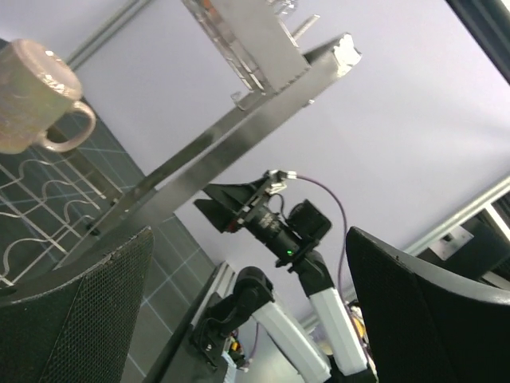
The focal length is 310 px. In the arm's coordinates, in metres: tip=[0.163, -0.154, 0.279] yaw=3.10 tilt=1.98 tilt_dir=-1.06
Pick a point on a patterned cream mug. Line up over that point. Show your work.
Patterned cream mug: at (40, 88)
Where the gripper would land: below the picture
Offset right in the picture ≈ -0.220 m
Offset up in the picture ≈ 0.222 m
Picture right, in the arm's axes = (cos(yaw), sin(yaw)) = (cos(3.10), sin(3.10)) = (-0.999, 0.042)
Picture up, in the arm's axes = (-sin(yaw), cos(yaw)) = (-0.042, -0.999)
Move = offset right * picture right + offset up * picture up = -0.220 * (-0.999, 0.042) + 0.222 * (-0.042, -0.999) = (0.210, -0.231) m
New position = tip + move = (0.163, -0.154) + (0.210, -0.231) = (0.373, -0.385) m
Length of the move = sqrt(0.210^2 + (-0.231)^2) = 0.312 m
Lined up already (within 0.02 m)? 0.312 >= 0.02, so no
